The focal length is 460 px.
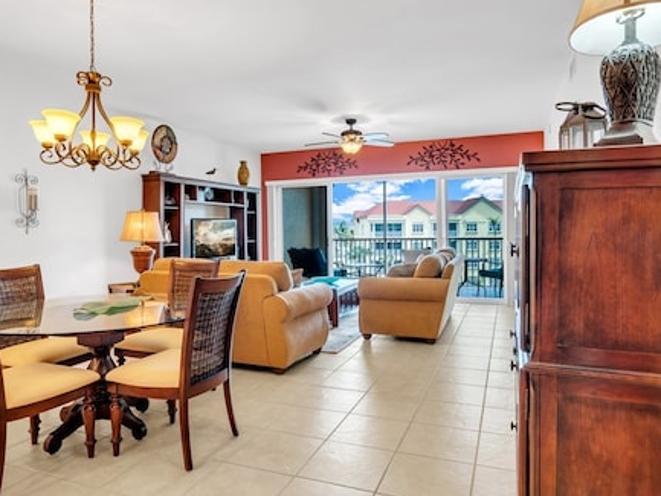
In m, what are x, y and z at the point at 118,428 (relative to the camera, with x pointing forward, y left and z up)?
(2.40, 1.10, -0.92)

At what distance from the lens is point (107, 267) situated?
5047 mm

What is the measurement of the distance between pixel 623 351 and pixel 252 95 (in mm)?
4159

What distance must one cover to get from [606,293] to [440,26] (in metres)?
2.46

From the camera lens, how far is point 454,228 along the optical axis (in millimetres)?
7186

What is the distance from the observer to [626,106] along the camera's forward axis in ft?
4.25

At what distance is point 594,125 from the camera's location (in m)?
1.87

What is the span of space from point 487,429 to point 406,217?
514cm

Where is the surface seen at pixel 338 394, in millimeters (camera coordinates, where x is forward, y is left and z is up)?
(3223, -53, -1014)

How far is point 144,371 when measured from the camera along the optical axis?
234 centimetres

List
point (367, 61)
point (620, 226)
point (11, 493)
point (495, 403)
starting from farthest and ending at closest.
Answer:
1. point (367, 61)
2. point (495, 403)
3. point (11, 493)
4. point (620, 226)

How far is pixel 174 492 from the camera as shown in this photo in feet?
6.81

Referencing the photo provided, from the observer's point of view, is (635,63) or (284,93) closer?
(635,63)

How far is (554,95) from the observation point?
4.51 metres

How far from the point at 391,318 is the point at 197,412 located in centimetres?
218

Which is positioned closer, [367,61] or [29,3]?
[29,3]

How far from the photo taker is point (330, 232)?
7890 mm

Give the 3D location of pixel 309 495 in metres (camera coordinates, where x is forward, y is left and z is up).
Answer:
(2.04, 0.09, -1.08)

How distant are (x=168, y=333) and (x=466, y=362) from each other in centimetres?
242

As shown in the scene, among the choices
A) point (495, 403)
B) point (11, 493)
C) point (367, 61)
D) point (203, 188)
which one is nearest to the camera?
point (11, 493)

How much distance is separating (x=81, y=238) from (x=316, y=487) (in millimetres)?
3815

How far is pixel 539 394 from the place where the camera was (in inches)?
47.1

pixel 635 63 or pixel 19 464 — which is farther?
pixel 19 464
